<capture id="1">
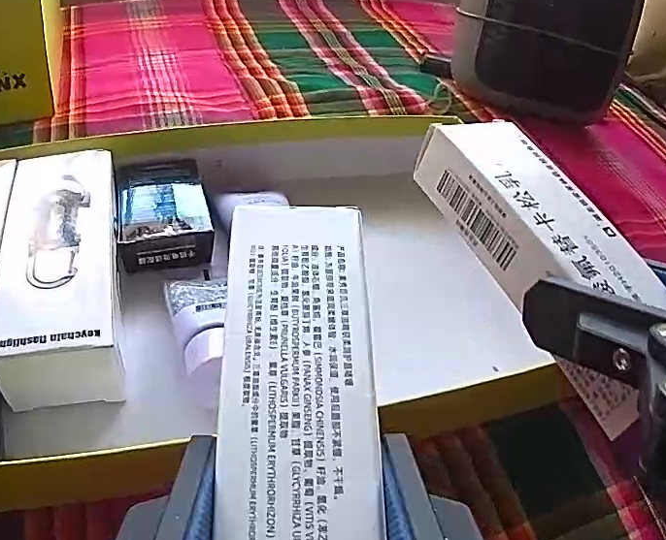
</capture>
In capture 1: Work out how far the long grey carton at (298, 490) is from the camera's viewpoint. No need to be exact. Approximately 10 cm
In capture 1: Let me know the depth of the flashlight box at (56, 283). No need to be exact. Approximately 18 cm
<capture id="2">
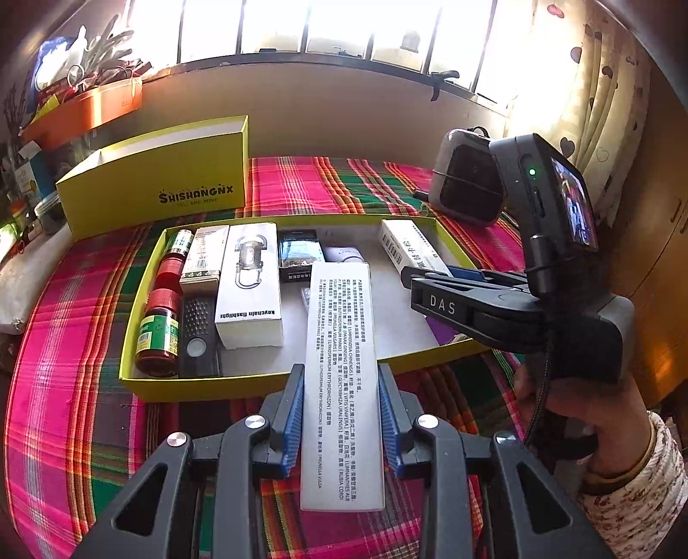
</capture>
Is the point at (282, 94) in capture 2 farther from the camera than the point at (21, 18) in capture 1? Yes
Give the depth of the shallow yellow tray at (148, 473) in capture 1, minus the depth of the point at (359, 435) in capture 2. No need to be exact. 6 cm
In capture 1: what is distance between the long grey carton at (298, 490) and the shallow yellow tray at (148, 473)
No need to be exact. Approximately 7 cm
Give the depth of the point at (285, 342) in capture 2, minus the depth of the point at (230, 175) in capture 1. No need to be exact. -9 cm
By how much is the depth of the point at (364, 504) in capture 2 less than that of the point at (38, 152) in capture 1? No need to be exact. 15 cm
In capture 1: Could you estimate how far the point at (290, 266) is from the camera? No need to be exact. Approximately 13 cm
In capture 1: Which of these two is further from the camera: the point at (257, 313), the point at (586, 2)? The point at (586, 2)
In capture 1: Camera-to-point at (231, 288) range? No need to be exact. Approximately 13 cm
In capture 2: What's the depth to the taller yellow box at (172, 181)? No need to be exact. Approximately 23 cm
